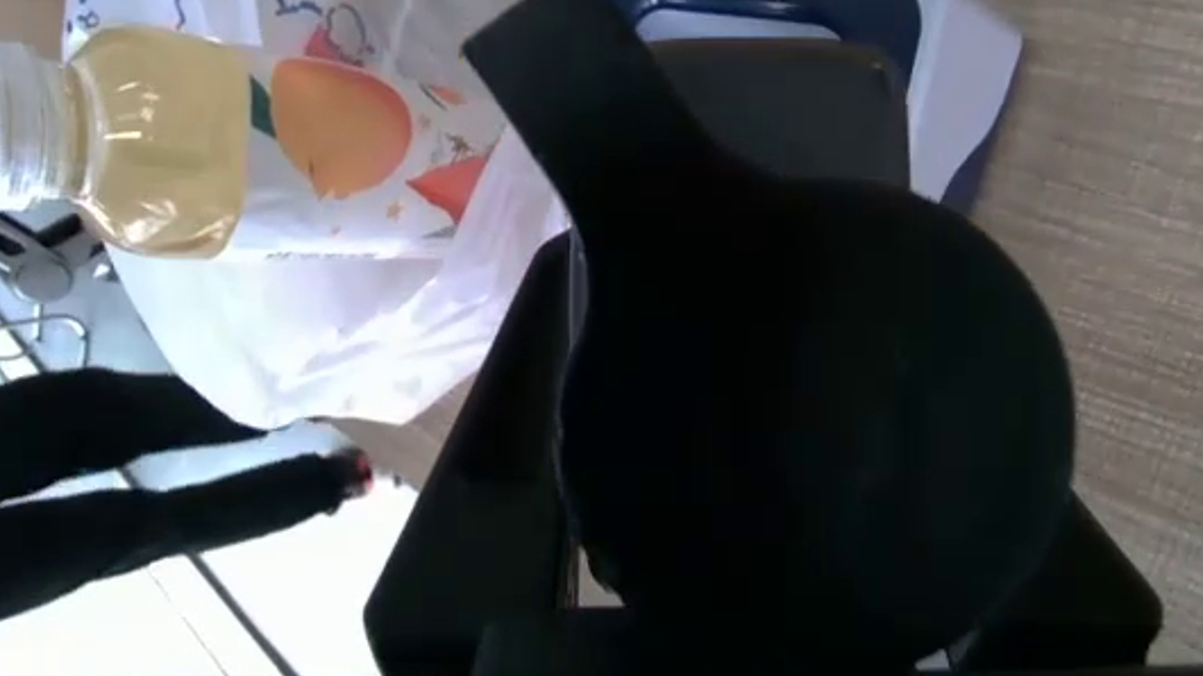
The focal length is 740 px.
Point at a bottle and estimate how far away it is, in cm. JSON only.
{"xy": [228, 150], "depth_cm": 18.6}
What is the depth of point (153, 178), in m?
0.177
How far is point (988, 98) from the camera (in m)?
0.171
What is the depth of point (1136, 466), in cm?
16.2
